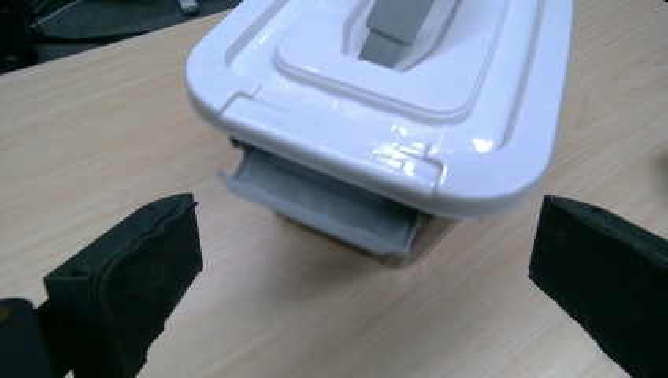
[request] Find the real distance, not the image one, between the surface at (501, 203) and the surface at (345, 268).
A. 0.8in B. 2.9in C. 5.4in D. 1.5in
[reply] C
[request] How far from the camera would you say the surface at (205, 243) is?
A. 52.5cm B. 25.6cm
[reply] B
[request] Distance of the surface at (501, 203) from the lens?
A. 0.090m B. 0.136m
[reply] B
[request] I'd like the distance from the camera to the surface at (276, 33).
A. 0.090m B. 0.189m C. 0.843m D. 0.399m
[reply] B
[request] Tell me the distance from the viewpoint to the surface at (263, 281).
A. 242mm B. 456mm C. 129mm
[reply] A
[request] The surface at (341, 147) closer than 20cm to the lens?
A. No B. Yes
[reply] B
